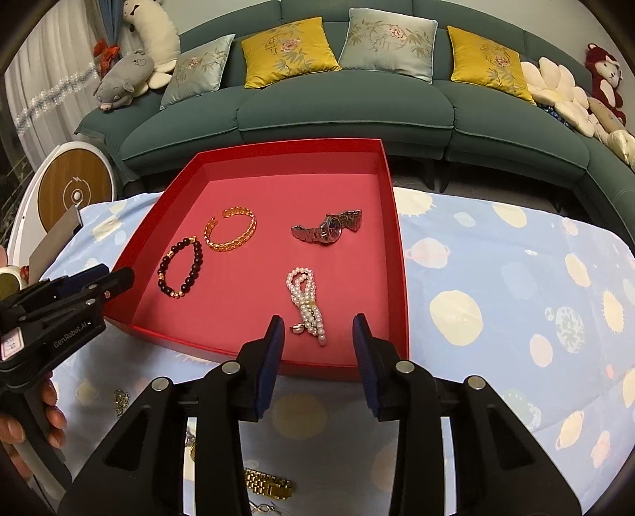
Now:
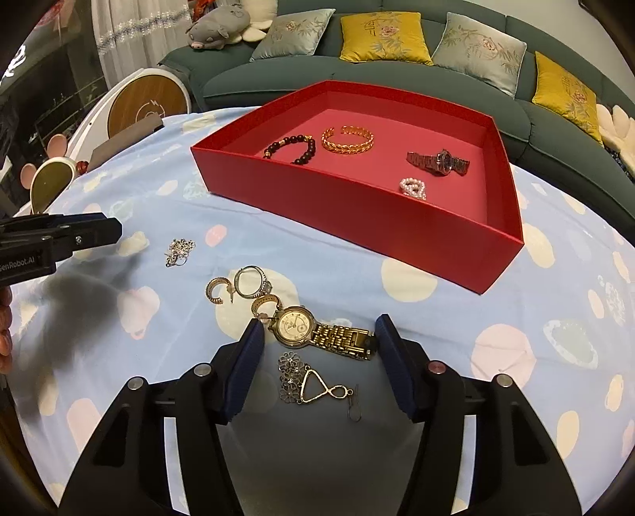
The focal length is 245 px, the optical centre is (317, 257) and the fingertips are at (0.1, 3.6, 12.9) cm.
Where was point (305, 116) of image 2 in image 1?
[189, 203]
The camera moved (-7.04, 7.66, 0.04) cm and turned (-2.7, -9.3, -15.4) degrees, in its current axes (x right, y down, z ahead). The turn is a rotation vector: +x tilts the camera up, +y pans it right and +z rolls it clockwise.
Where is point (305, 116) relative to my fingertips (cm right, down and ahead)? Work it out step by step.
Match in image 1: (189, 203)
Lens distortion: too large to triangulate
Depth ≈ 28.3 cm
Right of the camera ≈ -1.6 cm
Down from the camera ≈ -18.4 cm
From the fingertips = (right, down, depth) − fingertips = (-1.6, -18.4, 28.3) − (0.1, 3.6, 12.9) = (-1.7, -22.0, 15.4) cm
If I closed now, would that point be between the fingertips? no
